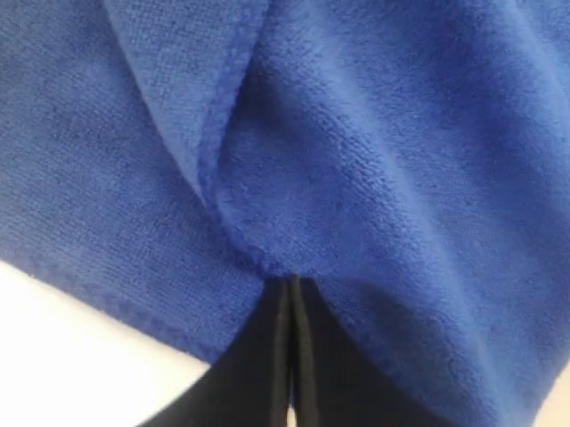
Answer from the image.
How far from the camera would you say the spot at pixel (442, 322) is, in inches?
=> 4.4
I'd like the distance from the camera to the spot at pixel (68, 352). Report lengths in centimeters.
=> 11.5
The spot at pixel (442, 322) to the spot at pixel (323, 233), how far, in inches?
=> 1.5
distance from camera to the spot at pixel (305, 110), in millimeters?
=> 102
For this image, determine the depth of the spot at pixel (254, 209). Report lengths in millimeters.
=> 110
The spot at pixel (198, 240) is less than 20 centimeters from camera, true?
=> yes
